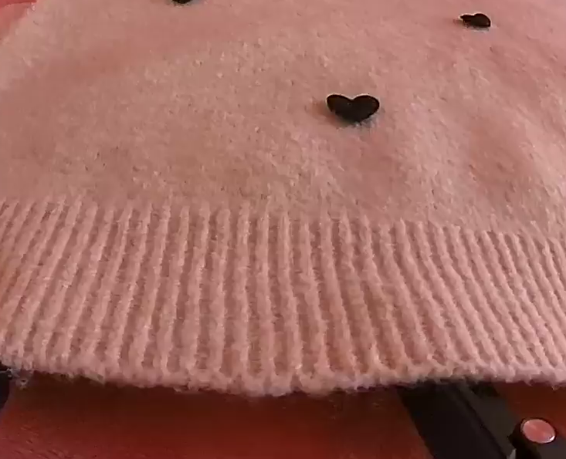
**Question:** Taking depth into account, what's the distance between pixel <19, 226> and the sweater at <277, 159> (centimeters)? Answer in a sentence. Answer "None" if you can't see it.
**Answer:** The distance of pixel <19, 226> from the sweater at <277, 159> is about 8.1 cm.

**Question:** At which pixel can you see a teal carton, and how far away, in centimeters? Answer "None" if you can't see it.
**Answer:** None

**Question:** From the camera, how far is pixel <448, 121> (centimeters)? Answer in a sentence.
**Answer:** In this image, the depth of pixel <448, 121> is roughly 16.7 cm.

